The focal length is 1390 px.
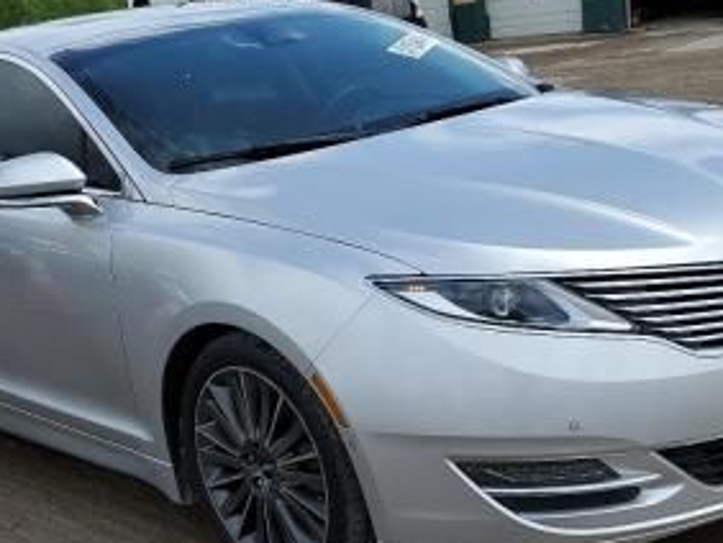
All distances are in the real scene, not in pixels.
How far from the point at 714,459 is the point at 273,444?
115 cm

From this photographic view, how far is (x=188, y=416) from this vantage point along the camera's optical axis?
156 inches

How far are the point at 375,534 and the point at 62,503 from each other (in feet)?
6.05

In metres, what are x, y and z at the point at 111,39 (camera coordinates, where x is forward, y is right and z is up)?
(4.76, -0.86, 0.79)

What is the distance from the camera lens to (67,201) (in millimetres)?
4137

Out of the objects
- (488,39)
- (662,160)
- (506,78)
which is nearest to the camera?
(662,160)

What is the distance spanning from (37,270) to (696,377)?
7.14 ft

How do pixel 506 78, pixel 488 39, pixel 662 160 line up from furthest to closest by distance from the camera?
pixel 488 39 → pixel 506 78 → pixel 662 160

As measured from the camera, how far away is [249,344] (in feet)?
12.0

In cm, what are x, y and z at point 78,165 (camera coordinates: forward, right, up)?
(433, -89, 33)

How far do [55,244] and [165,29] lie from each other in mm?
980

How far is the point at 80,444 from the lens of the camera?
451cm

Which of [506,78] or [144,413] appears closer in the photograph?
[144,413]

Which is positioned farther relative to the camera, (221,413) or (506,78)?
(506,78)

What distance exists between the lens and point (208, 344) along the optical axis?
3833 millimetres

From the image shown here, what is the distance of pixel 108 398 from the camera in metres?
4.26

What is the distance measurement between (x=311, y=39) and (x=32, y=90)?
1.00 meters

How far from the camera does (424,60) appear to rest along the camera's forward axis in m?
5.00

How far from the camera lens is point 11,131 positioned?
472 cm

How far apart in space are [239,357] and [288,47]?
1516 mm

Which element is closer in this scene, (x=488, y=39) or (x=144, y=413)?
(x=144, y=413)

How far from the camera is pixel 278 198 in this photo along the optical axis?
12.4ft

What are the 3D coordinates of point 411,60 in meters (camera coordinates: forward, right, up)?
(4.97, 0.18, 0.75)
